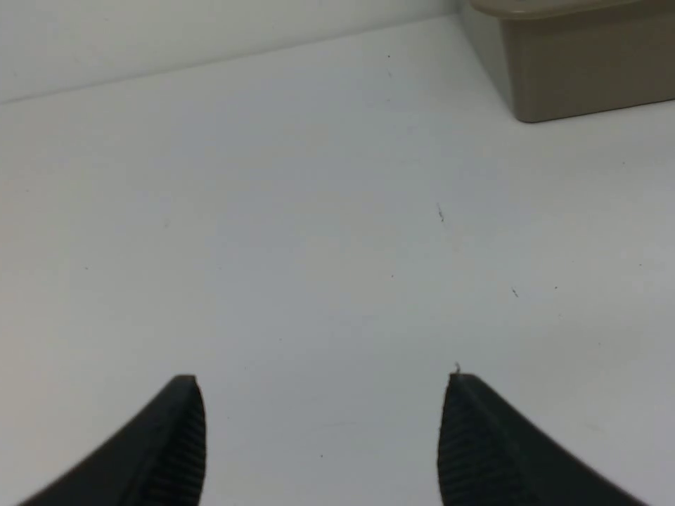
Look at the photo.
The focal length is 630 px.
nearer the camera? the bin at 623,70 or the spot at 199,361 The spot at 199,361
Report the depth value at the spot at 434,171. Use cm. 39.1cm
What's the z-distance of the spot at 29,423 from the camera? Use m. 0.285m
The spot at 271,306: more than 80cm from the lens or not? No
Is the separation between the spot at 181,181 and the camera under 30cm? No
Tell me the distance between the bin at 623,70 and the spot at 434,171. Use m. 0.124m
